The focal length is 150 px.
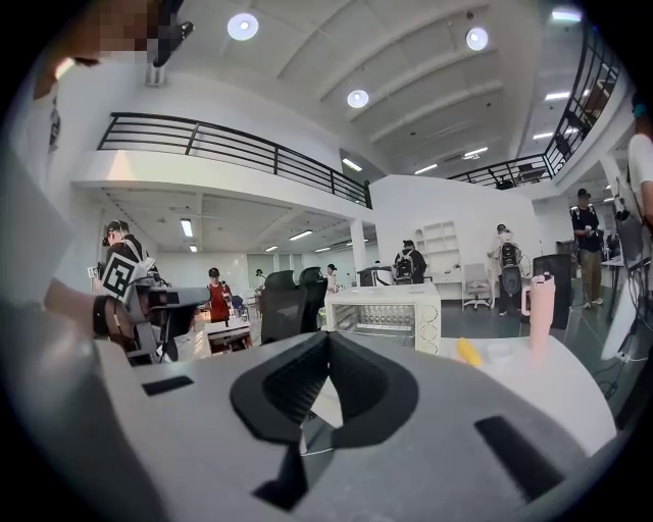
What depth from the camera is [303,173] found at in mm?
3081

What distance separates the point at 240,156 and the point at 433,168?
6.14 metres

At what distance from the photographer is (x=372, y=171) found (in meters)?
5.17

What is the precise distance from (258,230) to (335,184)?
8.124ft

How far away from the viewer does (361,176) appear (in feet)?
16.53

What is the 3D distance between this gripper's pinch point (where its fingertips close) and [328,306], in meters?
0.51

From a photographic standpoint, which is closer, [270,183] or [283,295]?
[283,295]

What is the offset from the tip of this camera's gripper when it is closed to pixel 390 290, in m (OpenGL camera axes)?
(0.256, -0.079, -0.468)

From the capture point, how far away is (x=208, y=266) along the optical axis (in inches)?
185.98

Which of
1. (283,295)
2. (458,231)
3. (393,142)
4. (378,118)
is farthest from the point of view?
(393,142)

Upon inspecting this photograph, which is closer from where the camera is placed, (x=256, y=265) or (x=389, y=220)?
(x=389, y=220)

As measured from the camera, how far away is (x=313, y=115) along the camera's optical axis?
323.9 centimetres

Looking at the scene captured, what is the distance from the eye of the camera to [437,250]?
3.04 m

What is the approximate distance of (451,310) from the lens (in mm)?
2530

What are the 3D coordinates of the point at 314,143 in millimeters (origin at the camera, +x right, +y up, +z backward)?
(-338, 2994, -3472)

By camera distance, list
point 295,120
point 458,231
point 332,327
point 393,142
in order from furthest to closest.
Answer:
point 393,142 > point 295,120 > point 458,231 > point 332,327

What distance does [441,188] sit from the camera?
2921mm

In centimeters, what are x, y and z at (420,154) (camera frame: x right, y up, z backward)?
(349.5, 384.4, -456.7)

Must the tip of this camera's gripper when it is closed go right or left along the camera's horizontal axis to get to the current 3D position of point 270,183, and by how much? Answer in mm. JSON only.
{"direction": "left", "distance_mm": 943}

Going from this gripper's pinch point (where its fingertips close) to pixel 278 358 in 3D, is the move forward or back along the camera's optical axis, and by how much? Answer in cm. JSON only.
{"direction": "back", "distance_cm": 4.2}

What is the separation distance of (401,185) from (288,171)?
289.9 centimetres

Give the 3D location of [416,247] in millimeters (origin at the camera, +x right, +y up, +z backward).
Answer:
(2149, 231, -3374)

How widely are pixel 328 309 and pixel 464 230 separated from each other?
3620mm

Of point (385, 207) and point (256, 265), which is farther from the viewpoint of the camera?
point (256, 265)

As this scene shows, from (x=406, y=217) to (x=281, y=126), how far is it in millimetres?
3755

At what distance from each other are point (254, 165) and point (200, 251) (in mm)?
4223

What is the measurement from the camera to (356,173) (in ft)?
16.01
